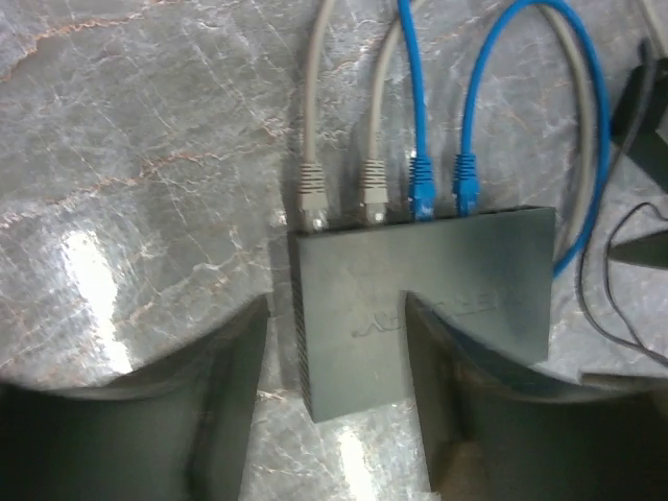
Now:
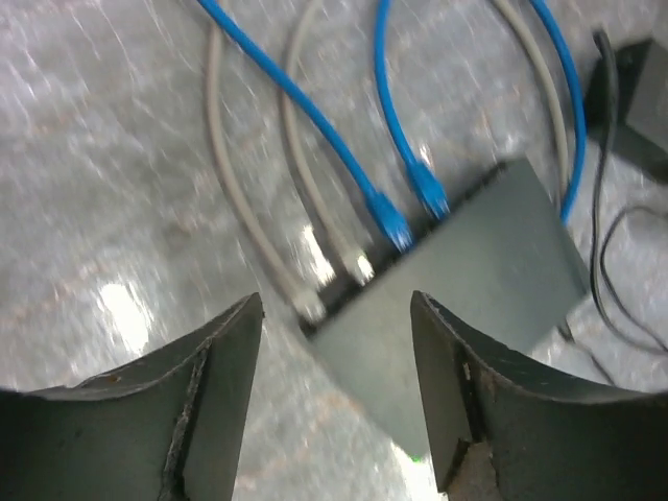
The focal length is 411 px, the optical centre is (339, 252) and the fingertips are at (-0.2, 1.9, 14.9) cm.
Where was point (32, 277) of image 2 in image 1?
[122, 149]
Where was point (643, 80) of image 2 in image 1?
out of view
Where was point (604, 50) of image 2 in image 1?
[646, 56]
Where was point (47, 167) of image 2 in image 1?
[157, 42]
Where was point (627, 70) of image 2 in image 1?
[661, 81]
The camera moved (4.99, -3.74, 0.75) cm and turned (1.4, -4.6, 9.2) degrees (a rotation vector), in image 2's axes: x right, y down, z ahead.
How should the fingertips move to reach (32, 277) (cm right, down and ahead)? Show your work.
Same point in image 1: (122, 149)
Lens distortion: small
With the camera's turn undone = (122, 149) rotated by (-1.4, 4.6, -9.2) degrees = (151, 195)
Shift in x = 151 − 32 = 119 px
Pixels from centre = 151 − 339 = -188 px
Depth = (focal length × move right − pixels from centre × move ahead) / shift = (411 × 4.99 − (-188) × 0.75) / 119 = (2050.89 − (-141)) / 119 = 2191.89 / 119 = 18.4 cm
Right of the camera ≈ -14.0 cm
Down from the camera ≈ 1.1 cm
From the fingertips = (right, down, depth) − fingertips = (-14.0, 1.1, 18.4) − (-0.2, 1.9, 14.9) = (-13.8, -0.8, 3.5) cm
Between the fingers? no
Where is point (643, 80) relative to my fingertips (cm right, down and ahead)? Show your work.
Same point in image 1: out of view, so can't triangulate
Estimated depth ≈ 25.1 cm
Right of the camera ≈ 18.8 cm
Down from the camera ≈ -10.6 cm
From the fingertips = (right, down, depth) − fingertips = (18.8, -10.6, 25.1) − (-0.2, 1.9, 14.9) = (19.0, -12.5, 10.2) cm
Between the fingers? no
